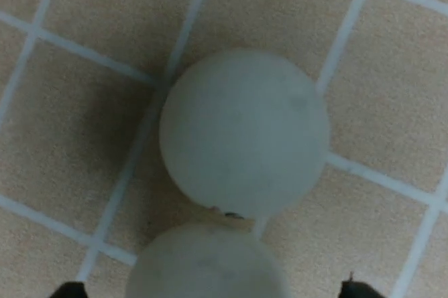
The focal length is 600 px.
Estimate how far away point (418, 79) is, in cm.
15.9
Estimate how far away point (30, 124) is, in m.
0.17
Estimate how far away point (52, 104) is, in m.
0.17
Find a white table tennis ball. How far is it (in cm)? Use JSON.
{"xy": [245, 123], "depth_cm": 12.9}
